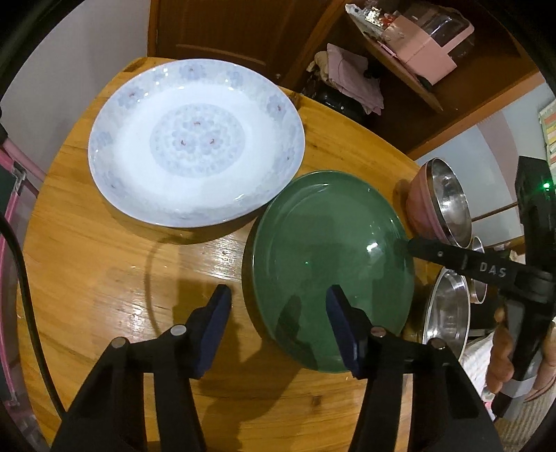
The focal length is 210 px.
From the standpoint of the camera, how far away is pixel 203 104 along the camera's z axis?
16.7 centimetres

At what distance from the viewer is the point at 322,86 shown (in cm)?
68.2

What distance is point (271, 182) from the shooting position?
0.15m

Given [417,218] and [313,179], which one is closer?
[313,179]

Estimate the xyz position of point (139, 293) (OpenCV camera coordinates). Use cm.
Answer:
(-9.6, 4.1, 12.4)

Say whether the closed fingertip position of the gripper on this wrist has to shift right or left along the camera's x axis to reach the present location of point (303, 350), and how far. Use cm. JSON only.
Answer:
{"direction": "right", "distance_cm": 2.1}

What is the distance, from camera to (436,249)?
147mm

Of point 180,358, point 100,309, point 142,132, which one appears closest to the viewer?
point 180,358

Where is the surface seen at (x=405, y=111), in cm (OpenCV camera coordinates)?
(46.4, -45.0, 57.5)

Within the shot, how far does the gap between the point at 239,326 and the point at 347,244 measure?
0.11m

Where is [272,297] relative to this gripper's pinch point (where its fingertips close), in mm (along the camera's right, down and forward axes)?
(-3, 8, 14)

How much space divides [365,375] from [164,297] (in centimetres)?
13.0

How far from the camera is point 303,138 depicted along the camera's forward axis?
6.37 inches

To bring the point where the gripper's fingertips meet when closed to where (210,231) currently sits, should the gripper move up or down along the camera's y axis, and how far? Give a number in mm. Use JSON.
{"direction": "up", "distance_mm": 38}

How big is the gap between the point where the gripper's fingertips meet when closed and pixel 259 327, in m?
0.04

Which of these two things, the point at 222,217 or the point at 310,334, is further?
the point at 310,334

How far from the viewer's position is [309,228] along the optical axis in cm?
17.2

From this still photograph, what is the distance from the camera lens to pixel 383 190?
237 millimetres

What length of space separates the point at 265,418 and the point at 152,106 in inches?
11.43

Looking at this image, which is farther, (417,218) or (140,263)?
(417,218)

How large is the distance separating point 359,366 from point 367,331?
0.051 feet

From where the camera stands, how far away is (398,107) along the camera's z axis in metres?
0.61

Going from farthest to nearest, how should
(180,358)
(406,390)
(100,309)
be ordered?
1. (406,390)
2. (100,309)
3. (180,358)

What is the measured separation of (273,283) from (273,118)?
0.473 feet

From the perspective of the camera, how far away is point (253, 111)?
18.0cm

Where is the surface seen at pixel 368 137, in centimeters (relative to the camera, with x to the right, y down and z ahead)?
(12.8, -13.7, 25.6)

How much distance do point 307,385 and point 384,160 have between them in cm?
28.2
